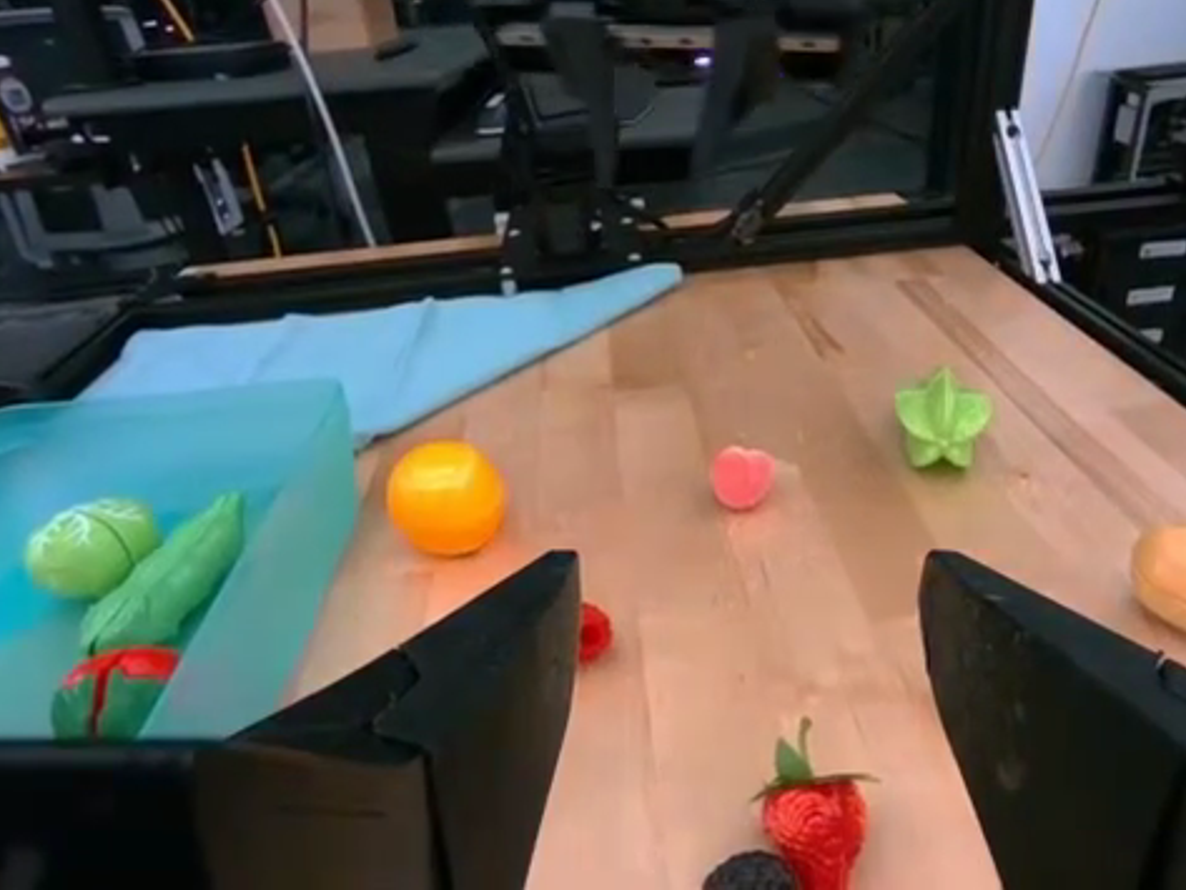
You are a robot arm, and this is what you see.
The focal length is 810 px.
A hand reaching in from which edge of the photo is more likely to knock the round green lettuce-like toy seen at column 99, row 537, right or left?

Left

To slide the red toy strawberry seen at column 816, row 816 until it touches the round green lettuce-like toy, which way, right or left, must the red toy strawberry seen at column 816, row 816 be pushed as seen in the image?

Left

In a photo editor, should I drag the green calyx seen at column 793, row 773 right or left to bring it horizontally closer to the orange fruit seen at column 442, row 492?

Left

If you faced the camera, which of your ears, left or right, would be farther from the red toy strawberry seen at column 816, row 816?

Right

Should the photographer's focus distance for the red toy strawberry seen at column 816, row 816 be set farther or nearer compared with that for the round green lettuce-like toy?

Nearer

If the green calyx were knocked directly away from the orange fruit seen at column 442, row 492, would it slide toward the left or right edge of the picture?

Right

